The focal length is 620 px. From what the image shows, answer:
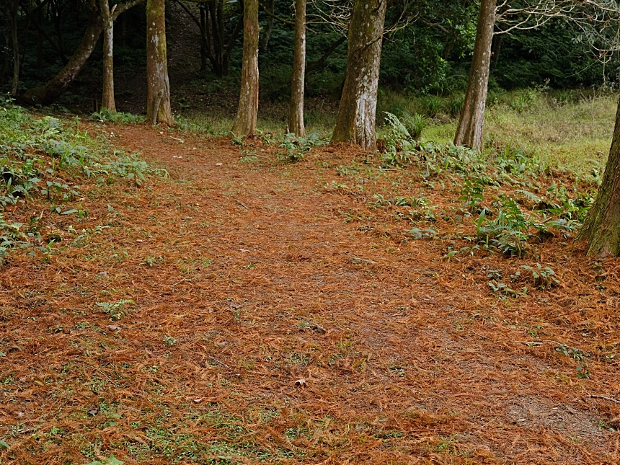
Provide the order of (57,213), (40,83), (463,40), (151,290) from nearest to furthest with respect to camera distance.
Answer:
(151,290)
(57,213)
(463,40)
(40,83)

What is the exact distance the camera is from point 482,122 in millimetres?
12408

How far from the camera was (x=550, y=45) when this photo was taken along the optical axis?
77.2 ft

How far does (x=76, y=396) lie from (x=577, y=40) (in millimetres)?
19695

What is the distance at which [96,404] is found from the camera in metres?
3.28

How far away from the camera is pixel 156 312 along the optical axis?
14.5ft

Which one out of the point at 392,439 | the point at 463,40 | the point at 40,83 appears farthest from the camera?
the point at 40,83

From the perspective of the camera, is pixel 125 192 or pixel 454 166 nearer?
pixel 125 192

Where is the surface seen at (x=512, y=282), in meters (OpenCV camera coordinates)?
(1.71, 0.42, 5.12)

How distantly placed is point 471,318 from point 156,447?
8.26 feet

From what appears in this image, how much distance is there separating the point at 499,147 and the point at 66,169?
9.33 m

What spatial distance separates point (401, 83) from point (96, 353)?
21.0 m

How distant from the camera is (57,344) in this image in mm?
3863

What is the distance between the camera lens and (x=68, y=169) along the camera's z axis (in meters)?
7.49

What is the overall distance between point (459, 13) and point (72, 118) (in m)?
11.1

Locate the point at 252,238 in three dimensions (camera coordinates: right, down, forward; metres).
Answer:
(-0.57, 0.06, 6.31)

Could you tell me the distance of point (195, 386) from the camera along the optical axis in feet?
11.5

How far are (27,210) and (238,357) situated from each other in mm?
3382

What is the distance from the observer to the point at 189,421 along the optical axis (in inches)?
125

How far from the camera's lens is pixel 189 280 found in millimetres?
5029

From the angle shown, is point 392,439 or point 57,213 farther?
point 57,213

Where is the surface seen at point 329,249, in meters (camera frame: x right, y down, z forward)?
(0.20, 0.16, 6.06)

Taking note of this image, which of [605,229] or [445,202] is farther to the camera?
[445,202]
